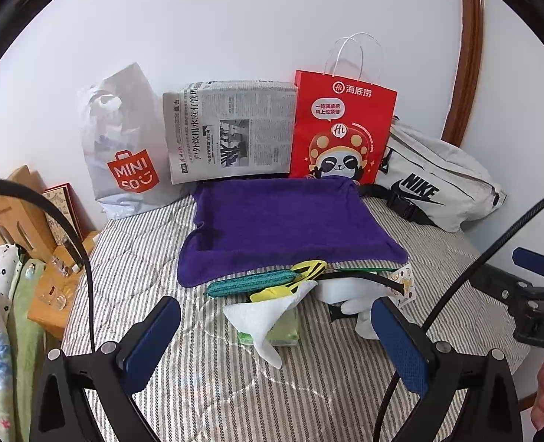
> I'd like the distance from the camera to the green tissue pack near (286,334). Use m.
0.251 m
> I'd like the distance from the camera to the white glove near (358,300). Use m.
0.283 m
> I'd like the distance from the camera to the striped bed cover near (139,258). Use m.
0.362 m
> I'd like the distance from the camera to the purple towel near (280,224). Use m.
0.438 m
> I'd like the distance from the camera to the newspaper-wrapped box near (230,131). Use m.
0.441 m
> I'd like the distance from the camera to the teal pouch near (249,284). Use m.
0.255 m
